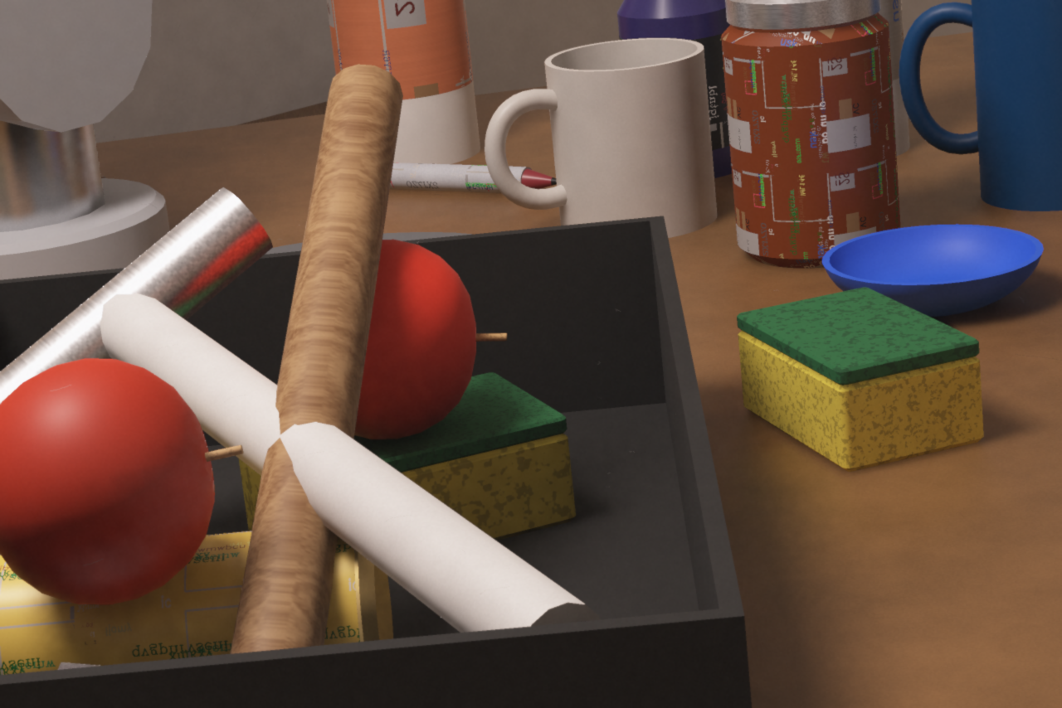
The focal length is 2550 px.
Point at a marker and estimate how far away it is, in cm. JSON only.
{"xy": [460, 177], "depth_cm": 134.0}
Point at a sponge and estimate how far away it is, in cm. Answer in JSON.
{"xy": [861, 377], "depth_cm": 88.2}
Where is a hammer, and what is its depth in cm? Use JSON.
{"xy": [316, 450], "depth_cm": 72.4}
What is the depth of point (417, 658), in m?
0.598
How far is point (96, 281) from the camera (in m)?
0.960
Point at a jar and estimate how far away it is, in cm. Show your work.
Location: (809, 126)
Endpoints: (729, 136), (894, 126)
Apparent span = √((894 − 729)² + (136 − 126)²) = 165 px
Actual span ≈ 7.3 cm
Distance from the camera = focal length × actual span / apparent span = 2550 × 7.3 / 165 = 112.8 cm
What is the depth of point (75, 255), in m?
1.197
